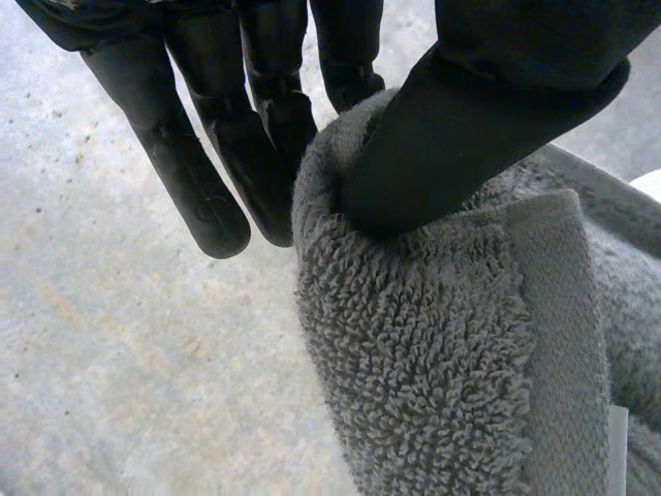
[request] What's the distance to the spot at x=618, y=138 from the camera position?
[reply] About 94.0 centimetres from the camera.
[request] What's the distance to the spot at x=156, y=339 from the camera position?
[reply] About 65.7 centimetres from the camera.
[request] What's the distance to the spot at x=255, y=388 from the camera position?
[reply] About 67.7 centimetres from the camera.
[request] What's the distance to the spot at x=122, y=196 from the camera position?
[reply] About 68.0 centimetres from the camera.
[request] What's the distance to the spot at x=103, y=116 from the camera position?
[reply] About 69.2 centimetres from the camera.
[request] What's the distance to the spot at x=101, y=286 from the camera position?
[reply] About 65.1 centimetres from the camera.
